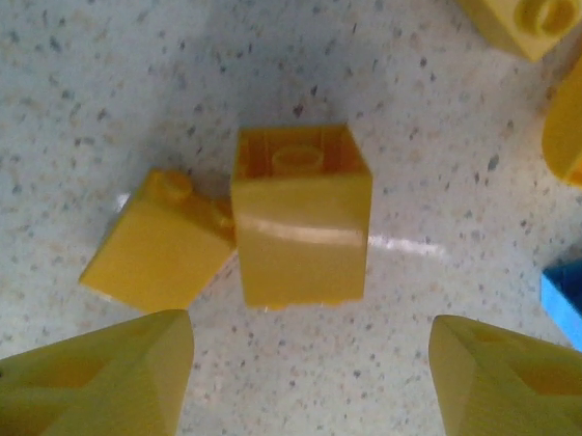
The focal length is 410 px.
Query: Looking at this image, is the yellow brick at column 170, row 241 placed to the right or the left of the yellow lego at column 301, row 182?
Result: left
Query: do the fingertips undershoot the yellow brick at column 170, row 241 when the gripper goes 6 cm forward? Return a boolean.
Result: false
